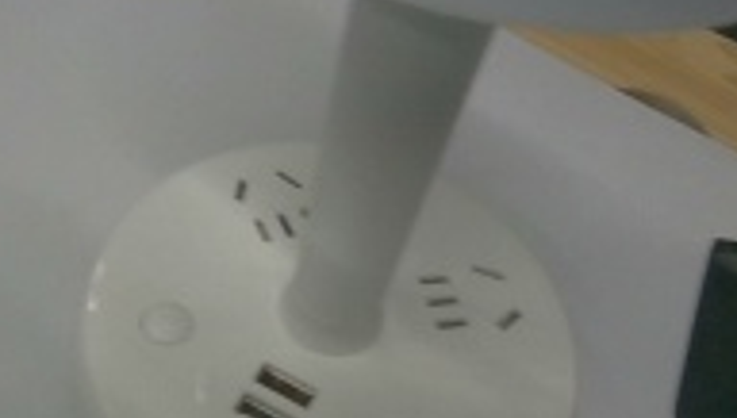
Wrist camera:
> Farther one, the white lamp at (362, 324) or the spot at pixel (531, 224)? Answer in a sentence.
Between the spot at pixel (531, 224) and the white lamp at (362, 324), the one that lies farther from the camera is the spot at pixel (531, 224).
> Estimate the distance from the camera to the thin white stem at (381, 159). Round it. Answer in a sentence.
Along the camera's viewing axis, the thin white stem at (381, 159) is 15 centimetres out.
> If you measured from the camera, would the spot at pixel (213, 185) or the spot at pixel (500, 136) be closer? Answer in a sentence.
Out of the spot at pixel (213, 185) and the spot at pixel (500, 136), closest to the camera is the spot at pixel (213, 185).
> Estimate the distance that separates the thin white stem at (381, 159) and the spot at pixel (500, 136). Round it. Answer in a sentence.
The actual distance between the thin white stem at (381, 159) and the spot at pixel (500, 136) is close to 16 centimetres.
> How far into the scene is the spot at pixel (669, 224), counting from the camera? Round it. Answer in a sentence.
The camera is separated from the spot at pixel (669, 224) by 29 centimetres.
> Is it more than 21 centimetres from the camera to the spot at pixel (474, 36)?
no
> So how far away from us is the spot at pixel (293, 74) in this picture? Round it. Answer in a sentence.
Seen from the camera, the spot at pixel (293, 74) lies at a depth of 30 centimetres.
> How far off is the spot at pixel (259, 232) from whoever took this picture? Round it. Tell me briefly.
The depth of the spot at pixel (259, 232) is 21 centimetres.
